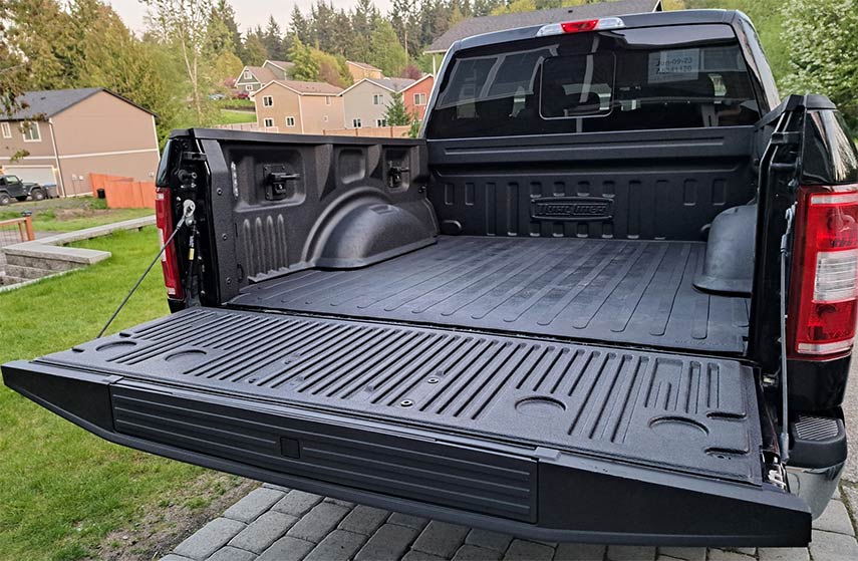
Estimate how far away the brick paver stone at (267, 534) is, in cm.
285.9
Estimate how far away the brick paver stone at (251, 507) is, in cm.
308.4
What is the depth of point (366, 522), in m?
2.932
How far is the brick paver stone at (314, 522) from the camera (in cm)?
292.8
